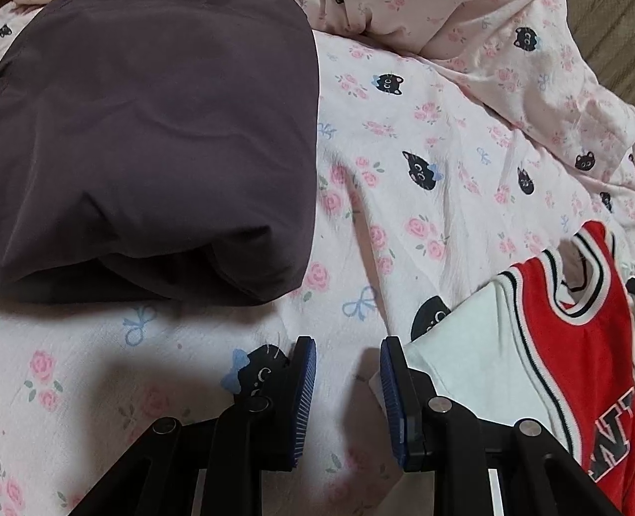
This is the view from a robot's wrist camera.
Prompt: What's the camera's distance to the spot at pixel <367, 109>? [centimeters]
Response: 22.0

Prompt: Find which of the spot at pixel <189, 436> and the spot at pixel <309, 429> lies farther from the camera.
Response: spot at pixel <309, 429>

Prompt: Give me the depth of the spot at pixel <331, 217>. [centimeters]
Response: 14.8

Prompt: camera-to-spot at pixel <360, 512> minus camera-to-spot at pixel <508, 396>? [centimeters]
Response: -3.5

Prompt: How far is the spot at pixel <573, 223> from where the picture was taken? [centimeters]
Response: 23.6

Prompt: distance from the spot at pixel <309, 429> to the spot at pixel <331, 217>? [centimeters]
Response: 9.6

